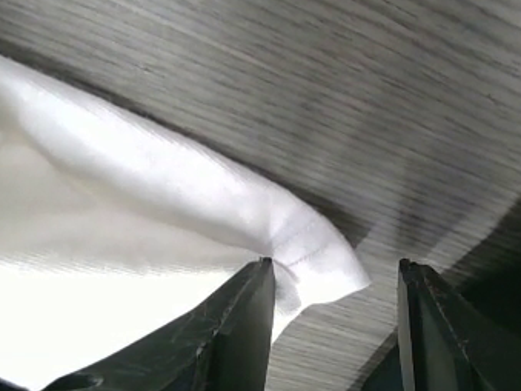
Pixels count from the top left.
lateral move to align with the cloth seen at (39,227) (cm) = 6 to the left
